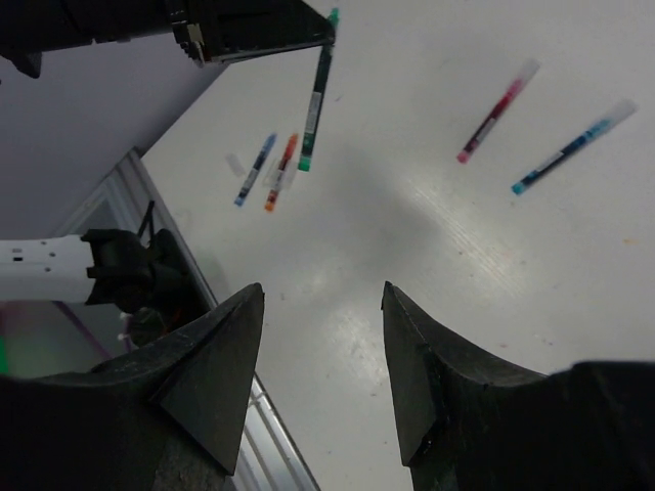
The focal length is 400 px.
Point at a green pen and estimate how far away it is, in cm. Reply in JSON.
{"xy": [325, 53], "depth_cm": 27.9}
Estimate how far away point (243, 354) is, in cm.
11.8
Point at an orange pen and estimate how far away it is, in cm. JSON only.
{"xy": [292, 143], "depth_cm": 57.0}
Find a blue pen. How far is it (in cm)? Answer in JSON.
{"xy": [619, 113], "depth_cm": 40.7}
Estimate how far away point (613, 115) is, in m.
0.410
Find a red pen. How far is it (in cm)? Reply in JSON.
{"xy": [530, 65], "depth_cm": 45.9}
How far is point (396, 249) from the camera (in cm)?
46.8
